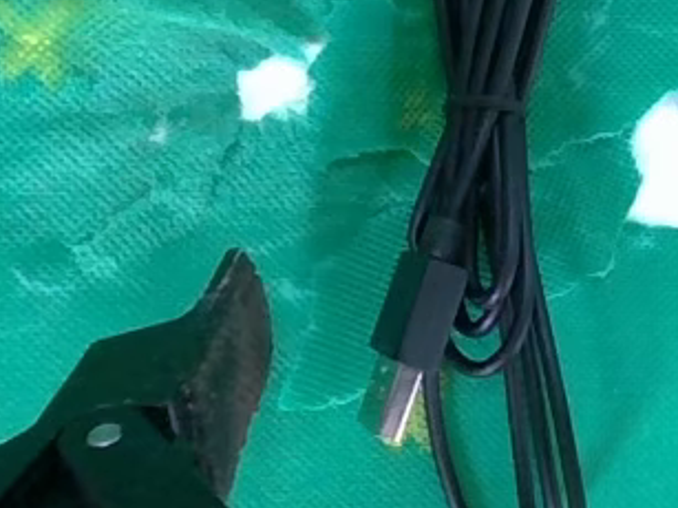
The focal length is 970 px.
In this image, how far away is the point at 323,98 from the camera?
17.3 centimetres

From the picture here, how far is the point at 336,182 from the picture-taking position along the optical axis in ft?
0.569

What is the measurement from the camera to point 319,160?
0.173 m

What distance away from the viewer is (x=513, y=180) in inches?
6.34

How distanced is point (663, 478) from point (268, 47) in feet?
0.360

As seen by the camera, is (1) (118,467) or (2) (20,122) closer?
(1) (118,467)

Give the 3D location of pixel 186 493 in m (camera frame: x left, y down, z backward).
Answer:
(0.014, 0.023, -0.097)

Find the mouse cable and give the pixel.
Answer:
[493,144]

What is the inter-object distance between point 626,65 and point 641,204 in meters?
0.027

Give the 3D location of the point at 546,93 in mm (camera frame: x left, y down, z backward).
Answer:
(-39, -30, -178)

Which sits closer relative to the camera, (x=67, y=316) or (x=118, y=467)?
(x=118, y=467)

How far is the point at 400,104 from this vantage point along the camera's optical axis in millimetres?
175

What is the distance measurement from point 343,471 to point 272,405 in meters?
0.017

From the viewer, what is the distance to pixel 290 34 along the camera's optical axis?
0.172 meters

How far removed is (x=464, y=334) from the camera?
0.167m

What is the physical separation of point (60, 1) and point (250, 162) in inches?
1.59

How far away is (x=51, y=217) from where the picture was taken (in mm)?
168
